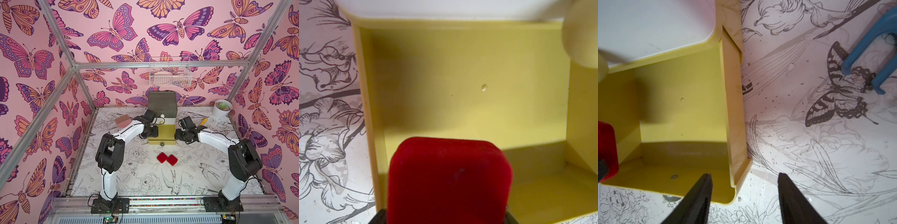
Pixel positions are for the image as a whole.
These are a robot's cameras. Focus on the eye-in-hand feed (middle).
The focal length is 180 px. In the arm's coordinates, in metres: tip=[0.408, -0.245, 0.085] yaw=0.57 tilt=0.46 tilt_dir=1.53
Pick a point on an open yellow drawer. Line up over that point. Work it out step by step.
Open yellow drawer: at (597, 117)
Where the gripper would land: (444, 219)
Offset right in the image ~ 0.150 m
Offset up in the image ~ 0.044 m
Image right, in the arm's axes = (cos(yaw), sin(yaw)) = (cos(0.57), sin(0.57)) = (0.842, 0.540)
Image up, in the arm's axes = (-sin(yaw), cos(yaw)) = (-0.540, 0.842)
Move = offset right * image right + offset up * image up = 0.150 * (0.842, 0.540) + 0.044 * (-0.540, 0.842) = (0.103, 0.118) m
Target = tip + move = (0.408, -0.245) + (0.103, 0.118) = (0.511, -0.127) m
Length of the move = sqrt(0.103**2 + 0.118**2) = 0.157 m
Lined up to begin with (within 0.02 m)? 0.157 >= 0.02, so no
